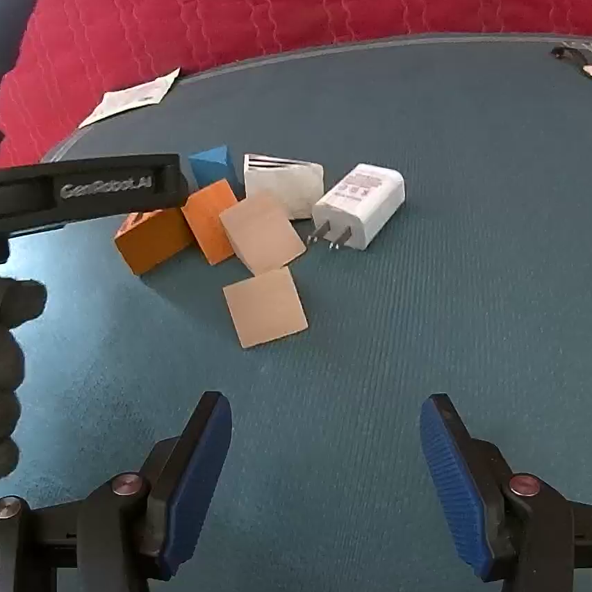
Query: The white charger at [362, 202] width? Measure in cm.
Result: Approximately 3.2 cm
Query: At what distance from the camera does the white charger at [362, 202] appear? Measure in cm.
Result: Approximately 20.3 cm
